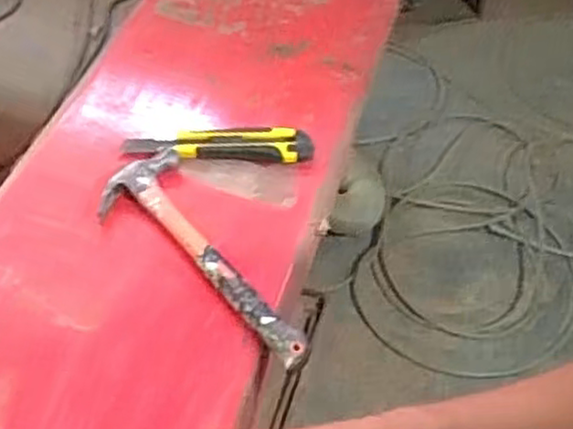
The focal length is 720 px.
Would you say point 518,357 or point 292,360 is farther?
point 518,357

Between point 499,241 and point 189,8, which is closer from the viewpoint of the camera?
point 189,8

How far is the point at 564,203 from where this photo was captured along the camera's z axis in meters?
1.926

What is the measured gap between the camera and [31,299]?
0.627 meters

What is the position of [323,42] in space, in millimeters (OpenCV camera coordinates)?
(46, -210, 876)

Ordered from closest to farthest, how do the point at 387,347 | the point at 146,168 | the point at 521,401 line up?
1. the point at 521,401
2. the point at 146,168
3. the point at 387,347

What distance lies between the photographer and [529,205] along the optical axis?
1912mm

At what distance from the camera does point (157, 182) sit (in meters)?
0.700

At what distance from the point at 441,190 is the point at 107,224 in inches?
55.18

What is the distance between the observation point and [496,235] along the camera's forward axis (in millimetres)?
1855

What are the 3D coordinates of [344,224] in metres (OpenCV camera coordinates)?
(0.145, 0.026, 1.804)

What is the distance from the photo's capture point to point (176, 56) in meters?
0.843

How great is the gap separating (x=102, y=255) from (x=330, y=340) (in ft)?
3.371

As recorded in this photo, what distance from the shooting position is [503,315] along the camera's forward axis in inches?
68.02

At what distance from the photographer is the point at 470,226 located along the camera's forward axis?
6.146 feet

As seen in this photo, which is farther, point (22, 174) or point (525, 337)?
point (525, 337)

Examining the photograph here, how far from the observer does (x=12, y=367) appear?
590 mm

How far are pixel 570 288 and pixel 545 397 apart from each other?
142.4 centimetres

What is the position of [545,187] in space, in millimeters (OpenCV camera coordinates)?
(706, -74, 1959)

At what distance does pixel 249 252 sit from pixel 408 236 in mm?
1202

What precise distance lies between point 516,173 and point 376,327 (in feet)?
2.142

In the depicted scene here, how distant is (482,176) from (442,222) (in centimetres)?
20.0

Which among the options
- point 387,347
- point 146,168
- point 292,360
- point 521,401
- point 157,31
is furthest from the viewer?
point 387,347
